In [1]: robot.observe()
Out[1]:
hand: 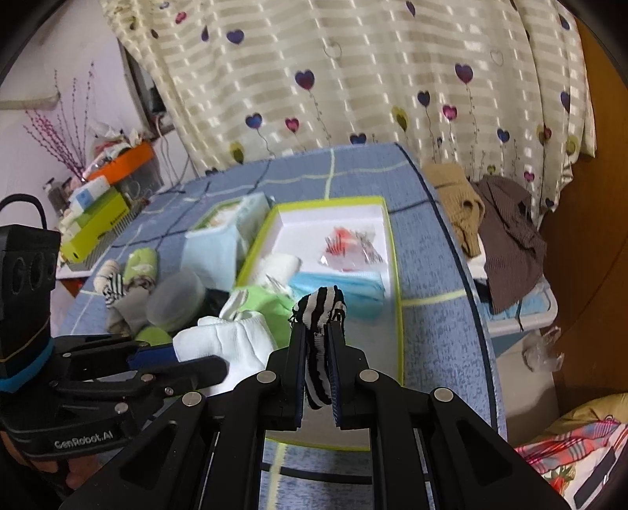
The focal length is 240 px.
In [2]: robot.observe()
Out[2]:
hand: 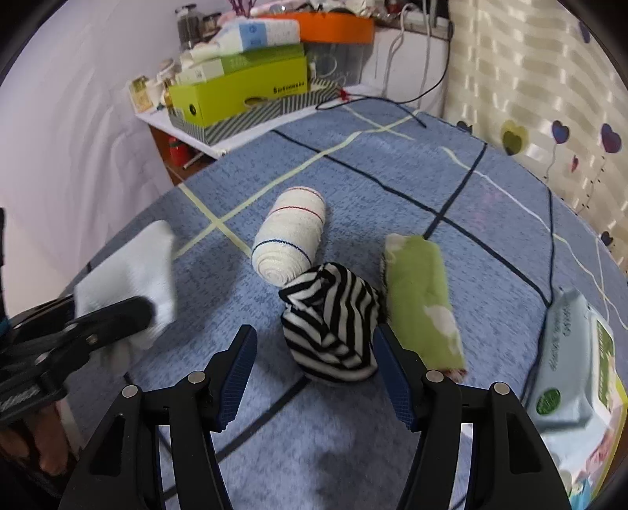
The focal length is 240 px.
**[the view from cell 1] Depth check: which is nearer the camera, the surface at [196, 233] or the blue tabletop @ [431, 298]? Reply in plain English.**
The blue tabletop @ [431, 298] is the nearer one.

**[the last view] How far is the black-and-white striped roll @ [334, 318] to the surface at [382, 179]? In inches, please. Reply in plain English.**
My estimate is 7.3 inches.

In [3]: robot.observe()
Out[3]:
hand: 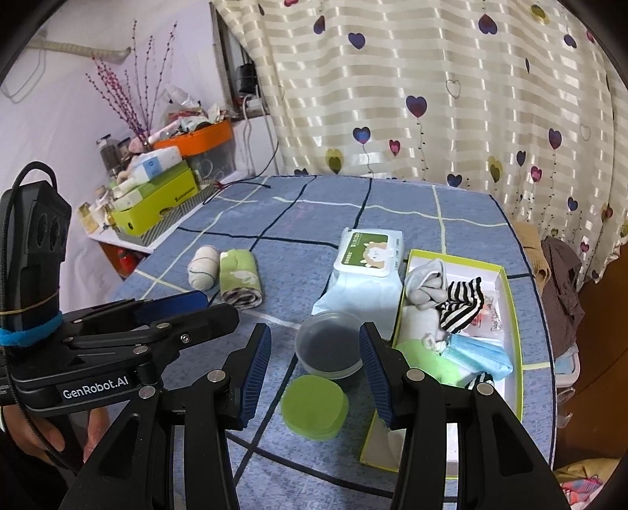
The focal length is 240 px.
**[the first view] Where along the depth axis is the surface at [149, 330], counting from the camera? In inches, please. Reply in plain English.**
Roughly 7.1 inches.

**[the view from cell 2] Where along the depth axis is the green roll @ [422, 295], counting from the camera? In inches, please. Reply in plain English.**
Around 5.7 inches.

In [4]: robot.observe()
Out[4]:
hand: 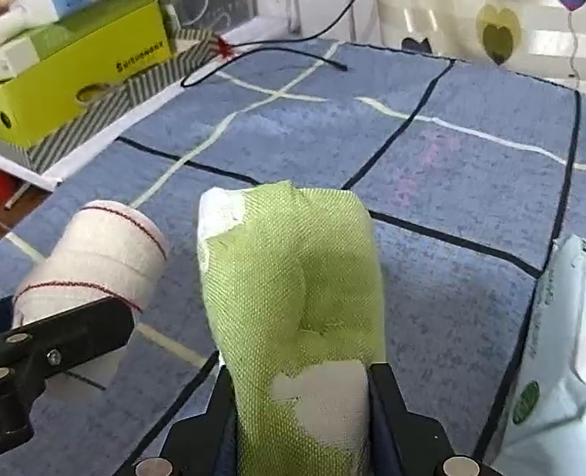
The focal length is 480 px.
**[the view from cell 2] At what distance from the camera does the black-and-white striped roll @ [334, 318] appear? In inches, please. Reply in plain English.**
5.7 inches.

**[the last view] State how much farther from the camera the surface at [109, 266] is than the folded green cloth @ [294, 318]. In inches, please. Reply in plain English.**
Roughly 2.0 inches.

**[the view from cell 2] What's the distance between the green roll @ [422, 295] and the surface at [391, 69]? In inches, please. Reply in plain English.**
The distance is about 25.2 inches.

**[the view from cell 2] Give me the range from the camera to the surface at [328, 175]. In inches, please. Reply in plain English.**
10.3 inches.

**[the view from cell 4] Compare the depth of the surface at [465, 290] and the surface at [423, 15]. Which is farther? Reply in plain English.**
The surface at [423, 15] is further.

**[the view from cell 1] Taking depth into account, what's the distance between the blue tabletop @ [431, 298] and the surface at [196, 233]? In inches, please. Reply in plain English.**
approx 10.3 inches

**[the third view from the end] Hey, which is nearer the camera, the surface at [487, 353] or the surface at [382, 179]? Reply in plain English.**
Looks like the surface at [487, 353].

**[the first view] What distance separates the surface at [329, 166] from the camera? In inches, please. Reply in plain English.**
It's about 19.3 inches away.

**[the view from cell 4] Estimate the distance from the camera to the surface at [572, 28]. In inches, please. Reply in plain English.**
It's 17.5 inches away.

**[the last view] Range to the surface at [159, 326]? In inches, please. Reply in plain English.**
12.0 inches from the camera.

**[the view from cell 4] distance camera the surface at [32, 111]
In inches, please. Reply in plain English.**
19.8 inches or so.

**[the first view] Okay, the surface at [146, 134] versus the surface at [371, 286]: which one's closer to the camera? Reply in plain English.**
It's the surface at [371, 286].

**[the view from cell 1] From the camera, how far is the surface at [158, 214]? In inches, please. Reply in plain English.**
21.4 inches from the camera.

